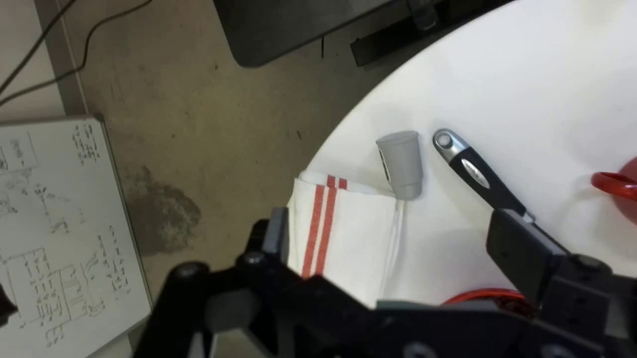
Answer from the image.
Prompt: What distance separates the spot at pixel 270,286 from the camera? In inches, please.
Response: It's roughly 4 inches from the lens.

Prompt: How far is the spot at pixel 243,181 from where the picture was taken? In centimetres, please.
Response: About 142 centimetres from the camera.

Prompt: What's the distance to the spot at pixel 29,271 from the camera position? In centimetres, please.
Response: Close to 137 centimetres.

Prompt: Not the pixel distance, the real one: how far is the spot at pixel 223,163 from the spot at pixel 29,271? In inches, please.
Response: They're about 32 inches apart.

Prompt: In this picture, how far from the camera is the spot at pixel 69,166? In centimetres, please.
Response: Somewhere near 152 centimetres.

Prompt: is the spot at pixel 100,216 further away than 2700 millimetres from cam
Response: no

